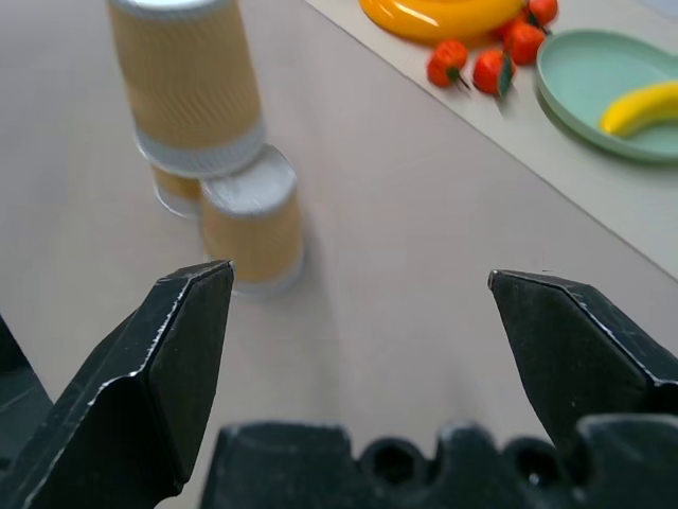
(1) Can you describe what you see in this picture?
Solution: Two dark gripper fingers reach over a pale surface with a stack of tan and white cups on the left, and a green plate holding a yellow item beside small red-orange items at the top right.
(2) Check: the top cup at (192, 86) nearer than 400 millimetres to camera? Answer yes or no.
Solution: yes
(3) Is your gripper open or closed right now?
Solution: My gripper is open.
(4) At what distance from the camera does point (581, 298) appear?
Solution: Looks like 73 millimetres.
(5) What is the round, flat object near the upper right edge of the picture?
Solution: A light green plate
